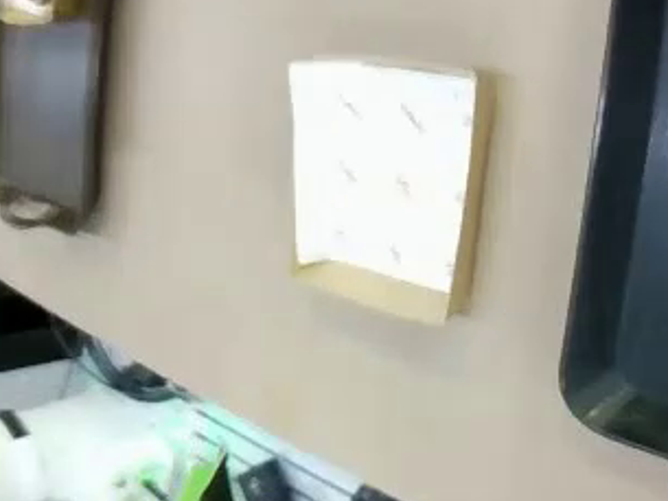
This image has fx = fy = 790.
what is distance of pixel column 165, row 132 to the camera
A rough figure will do. Answer: approx. 65 cm
Between pixel column 590, row 462 and pixel column 318, row 436, what's closest to the camera? Answer: pixel column 590, row 462
I want to know how far pixel column 64, row 121 is from the camera. A rough figure will do. Answer: approx. 76 cm
Give me the depth of pixel column 228, row 272. A rough figure will do. Answer: approx. 61 cm
Between pixel column 145, row 202 and pixel column 375, row 261, which is further from where the shot was taken? Answer: pixel column 145, row 202
Distance of pixel column 165, row 132 relative to pixel column 145, row 202? A rough figure will do. Answer: approx. 7 cm
